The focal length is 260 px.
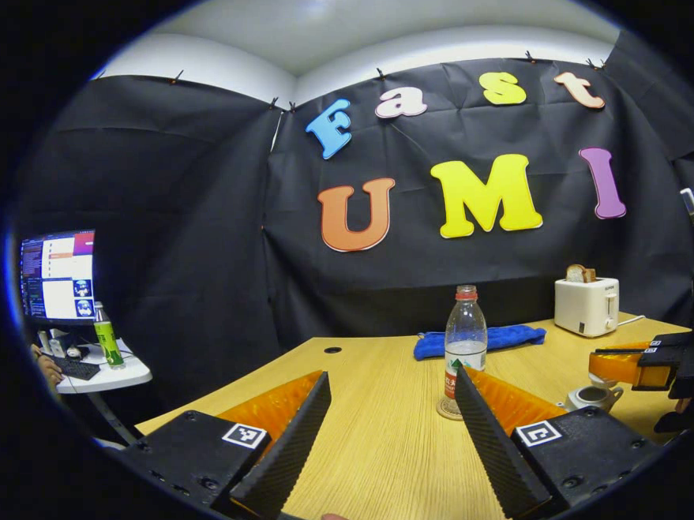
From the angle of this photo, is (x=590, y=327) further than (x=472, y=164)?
No

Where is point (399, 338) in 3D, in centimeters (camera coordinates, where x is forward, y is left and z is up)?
(69.7, -15.0, -26.5)

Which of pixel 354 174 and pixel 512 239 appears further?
pixel 354 174

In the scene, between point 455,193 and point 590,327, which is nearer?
point 590,327

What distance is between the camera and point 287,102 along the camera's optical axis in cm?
116.8

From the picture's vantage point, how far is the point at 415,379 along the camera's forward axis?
16.56 inches

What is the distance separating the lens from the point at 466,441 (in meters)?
0.206

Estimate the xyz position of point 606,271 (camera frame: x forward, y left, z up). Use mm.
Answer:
(491, -834, -30)

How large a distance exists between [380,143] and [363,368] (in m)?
0.868

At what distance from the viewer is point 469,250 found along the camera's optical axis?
26.92 inches

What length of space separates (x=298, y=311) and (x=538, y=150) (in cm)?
112.1

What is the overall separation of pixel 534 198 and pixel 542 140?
0.291 m

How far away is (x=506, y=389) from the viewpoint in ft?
0.297

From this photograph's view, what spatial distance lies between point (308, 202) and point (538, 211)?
0.826 m

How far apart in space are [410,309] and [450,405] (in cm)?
46.6

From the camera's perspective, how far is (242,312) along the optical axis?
874 mm

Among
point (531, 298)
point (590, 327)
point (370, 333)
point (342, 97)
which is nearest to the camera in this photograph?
point (590, 327)

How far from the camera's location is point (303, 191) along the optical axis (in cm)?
98.2

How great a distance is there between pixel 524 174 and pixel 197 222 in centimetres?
113.6

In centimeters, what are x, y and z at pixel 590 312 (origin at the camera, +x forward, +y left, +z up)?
(36.3, -55.1, -13.4)

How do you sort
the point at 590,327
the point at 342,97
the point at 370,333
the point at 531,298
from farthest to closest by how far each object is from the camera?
1. the point at 342,97
2. the point at 370,333
3. the point at 531,298
4. the point at 590,327

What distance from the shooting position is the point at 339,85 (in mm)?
1055

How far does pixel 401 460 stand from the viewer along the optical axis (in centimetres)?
20.0
